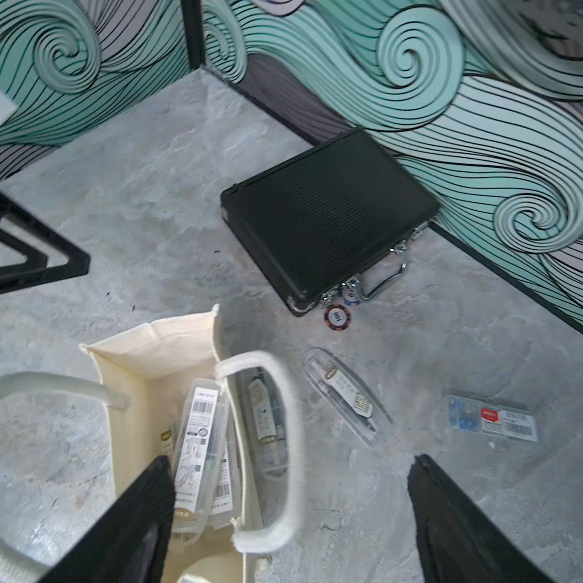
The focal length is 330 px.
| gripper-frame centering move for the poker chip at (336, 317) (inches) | right 3.1 and down 6.6 |
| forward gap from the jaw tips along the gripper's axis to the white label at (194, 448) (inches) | 6.4 |
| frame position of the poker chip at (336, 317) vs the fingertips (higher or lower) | higher |
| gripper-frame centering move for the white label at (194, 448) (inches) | left 3.5 and down 7.4 |
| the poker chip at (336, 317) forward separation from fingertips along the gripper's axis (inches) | 14.3 |
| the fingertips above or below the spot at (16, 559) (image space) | above |
